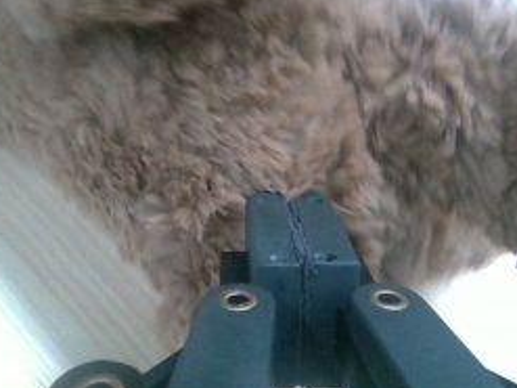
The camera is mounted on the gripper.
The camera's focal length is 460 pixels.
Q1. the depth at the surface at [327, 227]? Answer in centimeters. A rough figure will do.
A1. approx. 9 centimeters

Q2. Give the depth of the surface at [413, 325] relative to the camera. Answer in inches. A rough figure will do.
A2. approx. 3 inches

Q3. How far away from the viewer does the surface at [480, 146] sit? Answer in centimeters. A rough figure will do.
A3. approx. 12 centimeters

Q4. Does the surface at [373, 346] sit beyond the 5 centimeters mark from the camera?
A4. yes

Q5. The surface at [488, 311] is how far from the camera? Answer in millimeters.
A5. approx. 236 millimeters

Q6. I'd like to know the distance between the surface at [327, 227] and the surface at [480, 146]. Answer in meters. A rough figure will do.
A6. approx. 0.05 meters

